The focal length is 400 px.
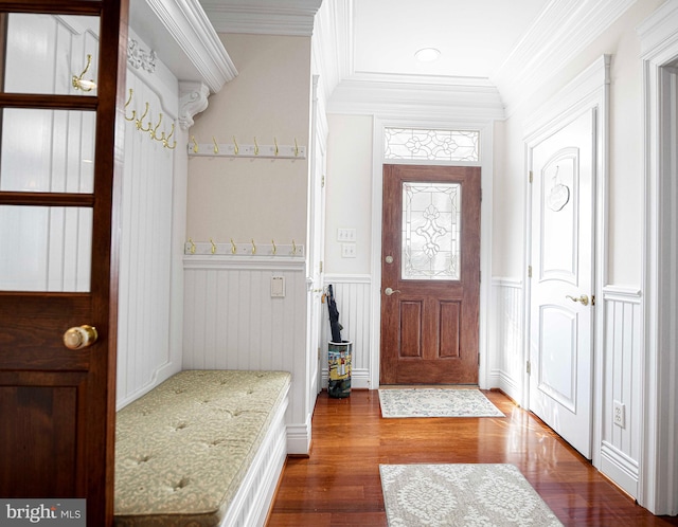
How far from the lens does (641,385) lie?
5.94 ft

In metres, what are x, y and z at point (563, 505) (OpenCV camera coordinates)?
(1.00, 1.08, 1.77)

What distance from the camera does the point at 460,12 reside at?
244cm

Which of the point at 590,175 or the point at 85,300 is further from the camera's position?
the point at 590,175

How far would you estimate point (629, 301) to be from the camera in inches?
74.9

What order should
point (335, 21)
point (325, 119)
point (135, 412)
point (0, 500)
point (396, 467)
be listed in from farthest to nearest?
point (325, 119), point (335, 21), point (396, 467), point (135, 412), point (0, 500)

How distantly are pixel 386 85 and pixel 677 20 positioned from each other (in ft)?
6.67

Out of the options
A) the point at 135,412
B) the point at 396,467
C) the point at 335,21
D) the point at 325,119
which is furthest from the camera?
the point at 325,119

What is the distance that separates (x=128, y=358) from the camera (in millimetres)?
1619

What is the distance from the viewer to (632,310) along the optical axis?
1.89 m

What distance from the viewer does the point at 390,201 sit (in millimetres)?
3408

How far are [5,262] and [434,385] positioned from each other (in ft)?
10.3

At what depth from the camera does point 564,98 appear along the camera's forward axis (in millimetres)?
2529

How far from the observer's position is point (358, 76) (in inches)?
129

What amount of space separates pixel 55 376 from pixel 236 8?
1998 mm

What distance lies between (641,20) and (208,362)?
9.04 feet

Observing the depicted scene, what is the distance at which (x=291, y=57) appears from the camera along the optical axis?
2.14 m

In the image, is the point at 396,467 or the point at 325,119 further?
the point at 325,119

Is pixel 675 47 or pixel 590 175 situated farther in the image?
pixel 590 175

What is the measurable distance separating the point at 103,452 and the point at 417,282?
2.80m

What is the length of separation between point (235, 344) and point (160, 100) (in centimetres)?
126

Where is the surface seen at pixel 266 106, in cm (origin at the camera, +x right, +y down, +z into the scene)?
(-39, -85, 214)

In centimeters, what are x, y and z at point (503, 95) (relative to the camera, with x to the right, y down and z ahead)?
(140, -142, 337)
